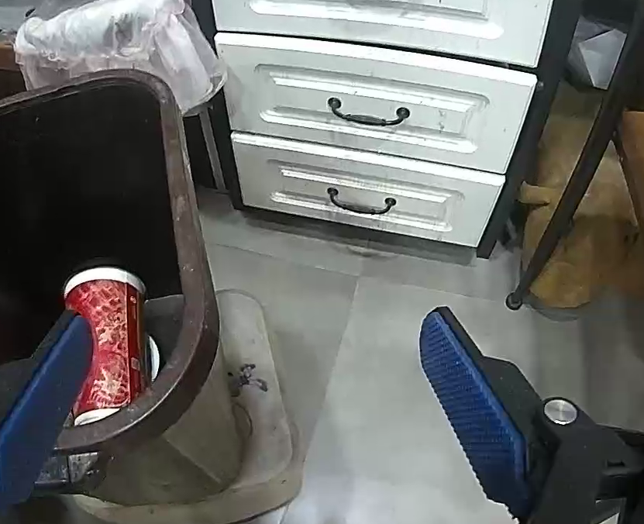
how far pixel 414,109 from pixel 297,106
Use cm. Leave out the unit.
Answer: 16.5
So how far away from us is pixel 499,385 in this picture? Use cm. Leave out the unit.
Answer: 9.0
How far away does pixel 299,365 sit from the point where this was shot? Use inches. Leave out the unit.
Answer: 30.2
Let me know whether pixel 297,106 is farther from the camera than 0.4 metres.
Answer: Yes.
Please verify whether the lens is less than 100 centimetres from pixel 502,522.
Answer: Yes.
